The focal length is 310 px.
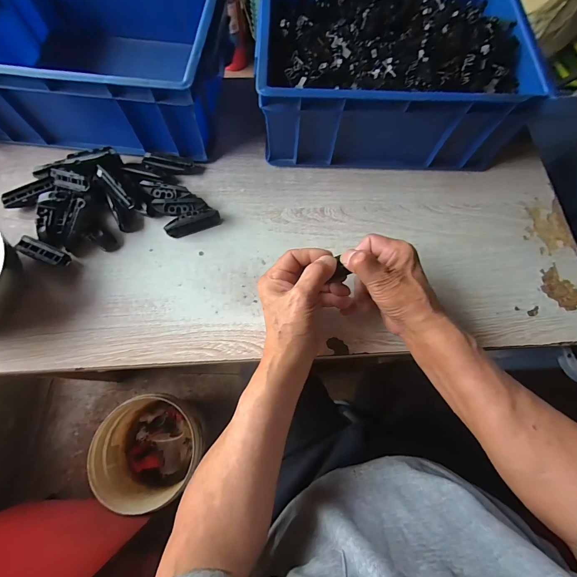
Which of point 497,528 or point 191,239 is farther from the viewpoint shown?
point 191,239

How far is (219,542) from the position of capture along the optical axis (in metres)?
0.285

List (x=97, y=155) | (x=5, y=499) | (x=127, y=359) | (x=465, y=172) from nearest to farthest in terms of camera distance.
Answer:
(x=127, y=359)
(x=97, y=155)
(x=465, y=172)
(x=5, y=499)

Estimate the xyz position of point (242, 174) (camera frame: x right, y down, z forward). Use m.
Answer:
(-0.069, -0.169, 0.449)

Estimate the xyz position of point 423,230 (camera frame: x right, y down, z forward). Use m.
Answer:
(0.185, -0.081, 0.424)

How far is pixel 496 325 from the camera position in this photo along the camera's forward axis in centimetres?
39.0

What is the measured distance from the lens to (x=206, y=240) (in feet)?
1.358

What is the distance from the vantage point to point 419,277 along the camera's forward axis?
31.5 centimetres

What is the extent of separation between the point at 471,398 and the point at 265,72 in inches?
15.63

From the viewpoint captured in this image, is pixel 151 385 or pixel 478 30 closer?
pixel 478 30

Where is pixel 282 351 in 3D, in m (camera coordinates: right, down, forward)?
(-0.006, 0.060, 0.302)

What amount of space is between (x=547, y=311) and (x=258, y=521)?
0.415 meters

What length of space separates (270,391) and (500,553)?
21.5 centimetres

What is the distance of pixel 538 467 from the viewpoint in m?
0.269

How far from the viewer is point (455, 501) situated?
309 mm

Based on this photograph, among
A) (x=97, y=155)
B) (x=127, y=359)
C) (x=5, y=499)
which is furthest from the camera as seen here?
(x=5, y=499)

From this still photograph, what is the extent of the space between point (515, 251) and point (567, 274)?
7.0 cm

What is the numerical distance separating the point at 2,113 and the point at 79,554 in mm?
1046

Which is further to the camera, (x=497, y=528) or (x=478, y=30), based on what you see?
(x=478, y=30)

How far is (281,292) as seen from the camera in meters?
0.316

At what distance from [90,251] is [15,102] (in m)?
0.204

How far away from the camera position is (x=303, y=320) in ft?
0.974

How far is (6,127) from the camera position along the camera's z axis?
1.389 feet
